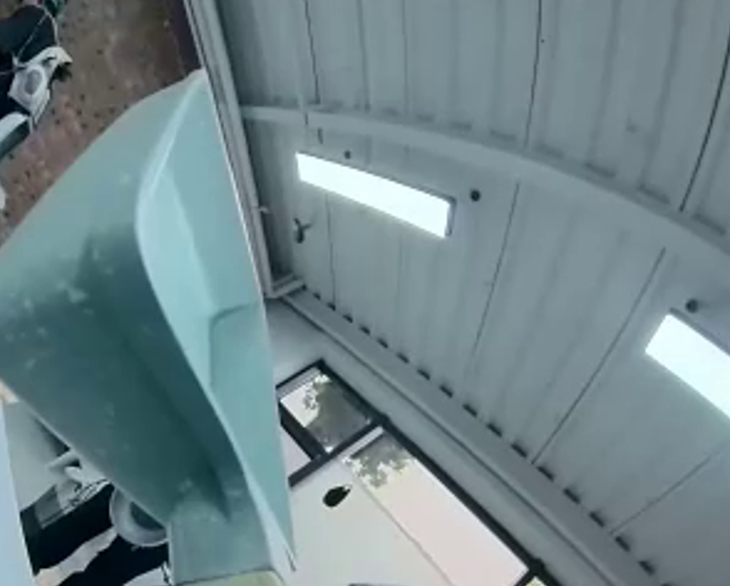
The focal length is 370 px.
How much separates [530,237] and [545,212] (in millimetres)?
167

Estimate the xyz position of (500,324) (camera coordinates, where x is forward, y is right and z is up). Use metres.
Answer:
(2.472, 0.873, -0.175)

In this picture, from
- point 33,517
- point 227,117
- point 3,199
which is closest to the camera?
point 33,517

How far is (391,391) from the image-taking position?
10.895ft

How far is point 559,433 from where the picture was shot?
2.342 metres

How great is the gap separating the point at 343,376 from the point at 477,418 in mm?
1348

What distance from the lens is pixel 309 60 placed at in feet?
8.856

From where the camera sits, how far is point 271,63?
117.42 inches

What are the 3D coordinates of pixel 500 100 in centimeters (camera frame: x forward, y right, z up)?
(191.4, 68.8, 97.1)

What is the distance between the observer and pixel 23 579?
0.242 metres

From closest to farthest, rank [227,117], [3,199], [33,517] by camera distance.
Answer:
[33,517] < [3,199] < [227,117]

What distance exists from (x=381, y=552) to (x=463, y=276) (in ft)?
6.764

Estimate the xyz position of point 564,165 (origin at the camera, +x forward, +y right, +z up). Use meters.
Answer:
(1.750, 0.915, 0.609)

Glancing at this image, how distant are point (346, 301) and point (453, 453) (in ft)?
5.754

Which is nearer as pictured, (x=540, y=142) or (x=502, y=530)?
(x=540, y=142)

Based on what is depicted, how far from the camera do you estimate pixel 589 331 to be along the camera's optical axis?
6.569 feet

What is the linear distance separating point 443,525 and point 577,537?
99.4cm

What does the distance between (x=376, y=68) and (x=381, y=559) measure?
3336 millimetres

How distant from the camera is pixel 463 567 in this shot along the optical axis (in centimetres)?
232.0

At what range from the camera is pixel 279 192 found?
3.765m

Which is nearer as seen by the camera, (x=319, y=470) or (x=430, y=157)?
(x=430, y=157)

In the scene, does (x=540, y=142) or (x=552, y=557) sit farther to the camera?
(x=552, y=557)

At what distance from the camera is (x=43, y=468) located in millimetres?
1895
